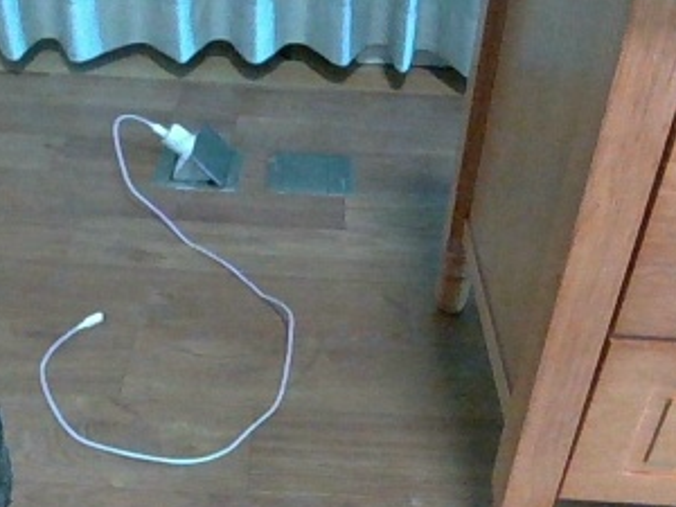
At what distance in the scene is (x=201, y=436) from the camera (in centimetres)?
84.5

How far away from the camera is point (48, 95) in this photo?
146.9cm

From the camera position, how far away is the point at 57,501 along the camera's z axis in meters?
0.766

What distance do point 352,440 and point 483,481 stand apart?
0.125 meters

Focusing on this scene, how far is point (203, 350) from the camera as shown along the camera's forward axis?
951 mm

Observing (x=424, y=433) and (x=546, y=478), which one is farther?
(x=424, y=433)

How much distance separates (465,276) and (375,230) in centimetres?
20.5

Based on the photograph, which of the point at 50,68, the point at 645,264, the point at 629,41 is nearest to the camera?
the point at 629,41

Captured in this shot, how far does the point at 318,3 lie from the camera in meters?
1.539

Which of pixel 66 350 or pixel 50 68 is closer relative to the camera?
pixel 66 350

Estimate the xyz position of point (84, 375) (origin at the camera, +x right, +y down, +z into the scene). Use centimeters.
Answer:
(-26.1, 12.5, 90.6)

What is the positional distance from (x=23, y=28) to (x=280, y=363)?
90.6 cm

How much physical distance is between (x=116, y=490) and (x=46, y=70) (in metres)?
0.996

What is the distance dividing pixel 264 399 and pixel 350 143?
59.6 centimetres

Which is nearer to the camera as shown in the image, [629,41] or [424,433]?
[629,41]

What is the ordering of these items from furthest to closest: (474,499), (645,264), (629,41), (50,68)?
(50,68) > (474,499) > (645,264) > (629,41)

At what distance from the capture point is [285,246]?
1.132 meters

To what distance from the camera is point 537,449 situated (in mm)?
627

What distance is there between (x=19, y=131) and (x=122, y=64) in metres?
0.309

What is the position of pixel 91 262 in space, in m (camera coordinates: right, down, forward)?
(-0.300, 0.011, 1.072)

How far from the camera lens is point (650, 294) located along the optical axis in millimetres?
551

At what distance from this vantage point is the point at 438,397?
3.001 feet

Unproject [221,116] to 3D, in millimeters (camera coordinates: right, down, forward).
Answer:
(-188, -221, 1443)
